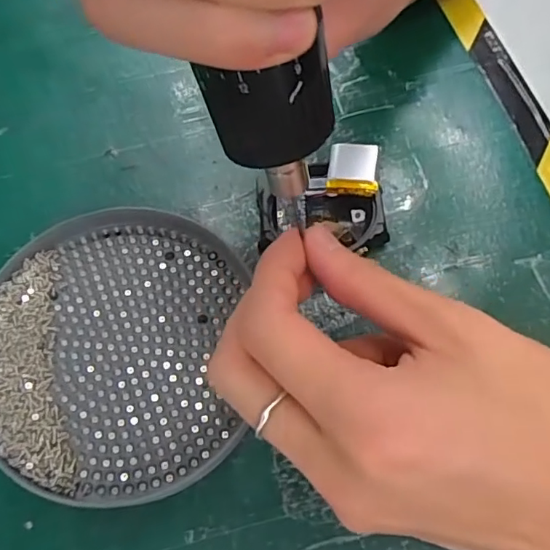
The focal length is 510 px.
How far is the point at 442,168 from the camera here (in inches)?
9.57

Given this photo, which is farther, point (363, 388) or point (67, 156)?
point (67, 156)

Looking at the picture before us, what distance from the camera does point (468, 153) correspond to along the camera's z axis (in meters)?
0.246

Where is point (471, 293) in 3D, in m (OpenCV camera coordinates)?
(0.081, 0.008, 0.217)

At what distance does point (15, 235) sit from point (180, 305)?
0.089 metres

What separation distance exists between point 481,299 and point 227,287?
105 millimetres

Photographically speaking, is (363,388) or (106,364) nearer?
(363,388)

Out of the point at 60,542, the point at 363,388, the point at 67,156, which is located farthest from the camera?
the point at 67,156

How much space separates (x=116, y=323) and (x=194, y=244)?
0.046m

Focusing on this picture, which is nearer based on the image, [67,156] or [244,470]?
[244,470]

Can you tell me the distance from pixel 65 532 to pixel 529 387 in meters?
0.162

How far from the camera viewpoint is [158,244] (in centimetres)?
21.6

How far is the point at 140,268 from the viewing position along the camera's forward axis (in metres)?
0.211

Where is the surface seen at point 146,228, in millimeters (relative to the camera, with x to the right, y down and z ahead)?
(-56, -20, 218)

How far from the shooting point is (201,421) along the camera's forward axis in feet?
0.609

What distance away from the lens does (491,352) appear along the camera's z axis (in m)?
0.150

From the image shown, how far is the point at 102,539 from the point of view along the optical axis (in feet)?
0.579

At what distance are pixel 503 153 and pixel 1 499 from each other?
25.9cm

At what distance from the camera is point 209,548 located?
17.5 centimetres

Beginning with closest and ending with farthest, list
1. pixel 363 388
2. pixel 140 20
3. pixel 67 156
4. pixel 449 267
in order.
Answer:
1. pixel 140 20
2. pixel 363 388
3. pixel 449 267
4. pixel 67 156

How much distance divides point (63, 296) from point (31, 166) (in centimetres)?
8.0

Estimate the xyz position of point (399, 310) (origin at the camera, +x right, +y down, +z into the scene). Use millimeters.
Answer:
(38, 11, 160)

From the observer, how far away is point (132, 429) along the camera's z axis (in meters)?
0.184
